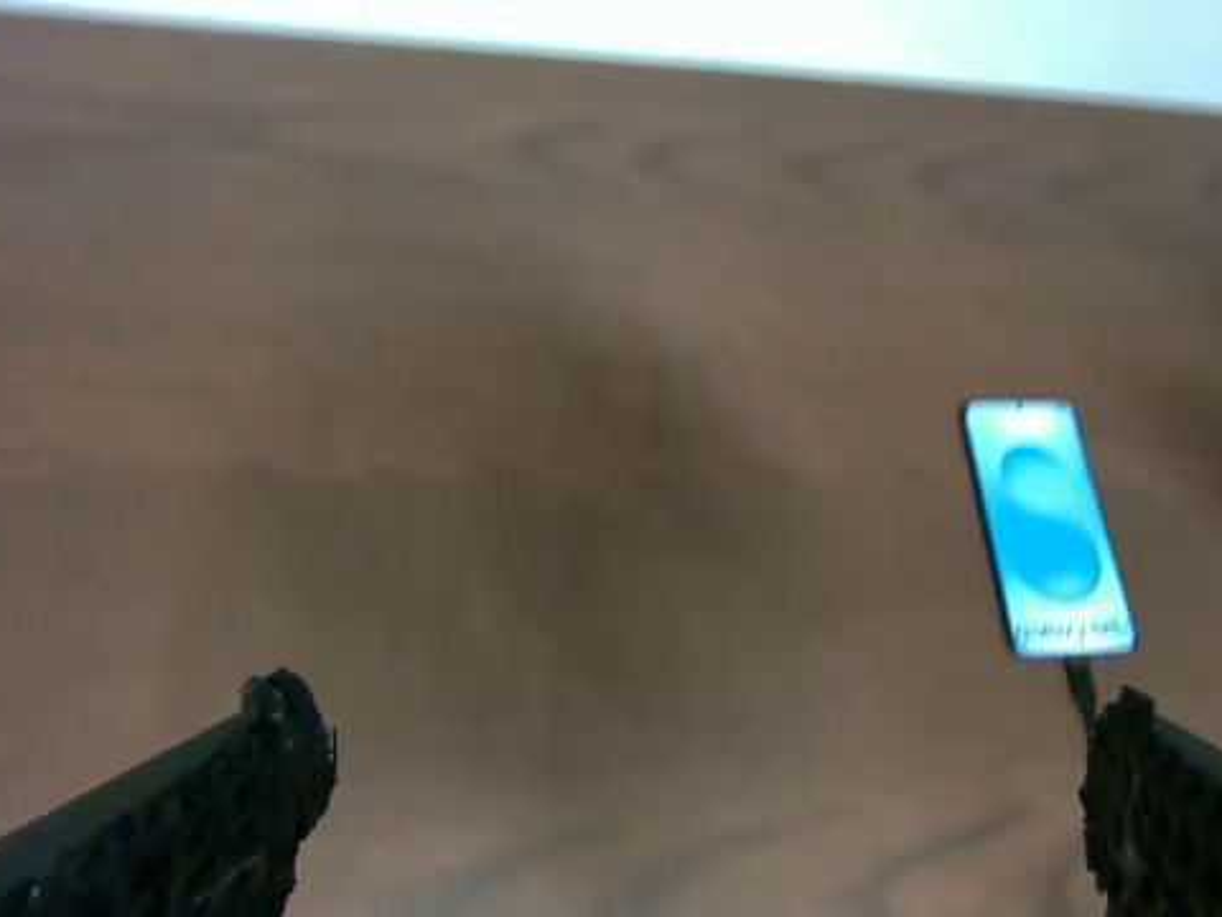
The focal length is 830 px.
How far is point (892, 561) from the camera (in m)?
0.47
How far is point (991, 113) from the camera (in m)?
0.65
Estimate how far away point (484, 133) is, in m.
0.58
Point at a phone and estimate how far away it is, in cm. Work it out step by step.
Location: (1065, 607)
Edge pixels: (1018, 401), (1077, 657)
Size in pixels = √((1077 - 1018)² + (657 - 401)²) = 263 px
Physical size ≈ 16.0 cm
Distance from the camera = focal length · physical size / size in pixels = 830 · 16.0 / 263 = 50.5 cm
